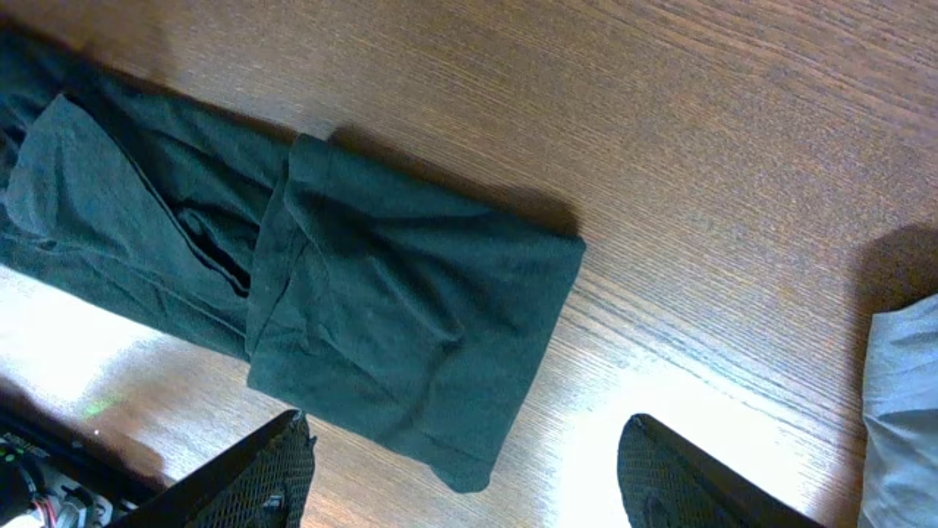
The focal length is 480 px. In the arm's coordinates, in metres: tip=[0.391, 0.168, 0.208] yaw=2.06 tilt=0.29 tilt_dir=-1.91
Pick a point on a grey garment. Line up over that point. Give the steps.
Grey garment: at (900, 376)
Spot straight below the gripper: (533, 251)
Offset right in the image ≈ 0.195 m
Offset up in the image ≈ -0.056 m
Image right, in the arm's axes = (cos(yaw), sin(yaw)) = (cos(2.06), sin(2.06)) = (-0.470, 0.883)
Image up, in the arm's axes = (-sin(yaw), cos(yaw)) = (-0.883, -0.470)
Move = offset right × image right + offset up × image up = 0.195 × (-0.470, 0.883) + (-0.056) × (-0.883, -0.470) = (-0.042, 0.199) m
Goal = tip + move = (0.391, 0.168) + (-0.042, 0.199) = (0.349, 0.367) m
Length of the move = √((-0.042)² + 0.199²) = 0.203 m
Lined up before moving (within 0.02 m)? 0.203 ≥ 0.02, so no
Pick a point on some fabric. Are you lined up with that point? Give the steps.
Fabric: at (311, 263)
Spot straight below the gripper: (533, 251)
Offset right in the image ≈ -0.145 m
Offset up in the image ≈ -0.012 m
Image right, in the arm's axes = (cos(yaw), sin(yaw)) = (cos(2.06), sin(2.06)) = (-0.470, 0.883)
Image up, in the arm's axes = (-sin(yaw), cos(yaw)) = (-0.883, -0.470)
Move = offset right × image right + offset up × image up = -0.145 × (-0.470, 0.883) + (-0.012) × (-0.883, -0.470) = (0.079, -0.122) m
Goal = tip + move = (0.391, 0.168) + (0.079, -0.122) = (0.470, 0.046) m
Length of the move = √(0.079² + (-0.122)²) = 0.145 m
Lined up (within 0.02 m)? 0.145 ≥ 0.02, so no
